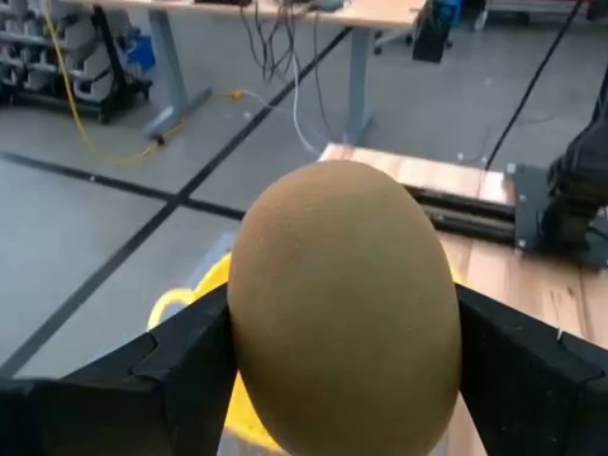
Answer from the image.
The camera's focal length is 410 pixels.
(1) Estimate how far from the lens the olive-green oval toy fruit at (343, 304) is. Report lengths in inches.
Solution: Approximately 2.7in.
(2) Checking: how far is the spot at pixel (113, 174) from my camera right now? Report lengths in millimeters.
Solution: About 2328mm.
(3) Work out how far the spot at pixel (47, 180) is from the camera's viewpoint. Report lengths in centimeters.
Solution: The depth is 230.6cm.
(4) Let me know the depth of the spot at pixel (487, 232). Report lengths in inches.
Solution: 23.4in.
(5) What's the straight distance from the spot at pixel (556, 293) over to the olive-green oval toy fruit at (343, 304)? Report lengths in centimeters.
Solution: The distance is about 56.1cm.
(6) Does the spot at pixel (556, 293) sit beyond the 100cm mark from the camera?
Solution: no
